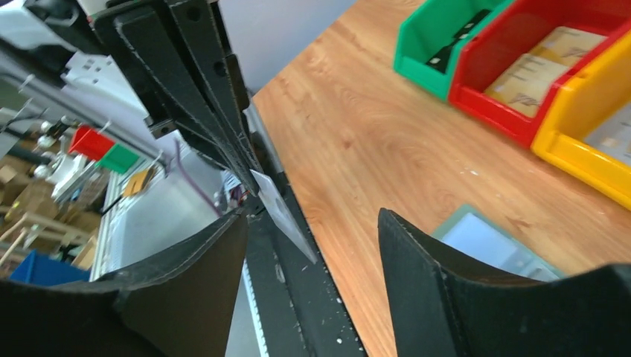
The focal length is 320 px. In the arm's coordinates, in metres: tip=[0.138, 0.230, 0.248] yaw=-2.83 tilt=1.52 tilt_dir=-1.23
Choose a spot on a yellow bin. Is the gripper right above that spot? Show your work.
Yellow bin: at (594, 94)
Where the gripper would land: (441, 317)
Offset right in the image ≈ 0.184 m
Offset up in the image ≈ 0.150 m
Image right, in the arm's axes = (cos(yaw), sin(yaw)) = (cos(-2.83), sin(-2.83)) = (-0.952, -0.307)
Image up, in the arm's axes = (-sin(yaw), cos(yaw)) = (0.307, -0.952)
Move = offset right * image right + offset up * image up = 0.184 * (-0.952, -0.307) + 0.150 * (0.307, -0.952) = (-0.129, -0.199) m
Target = tip + move = (0.138, 0.230) + (-0.129, -0.199) = (0.009, 0.031) m
Distance to move = sqrt((-0.129)^2 + (-0.199)^2) = 0.237 m
Lined up (within 0.02 m)? 0.237 >= 0.02, so no
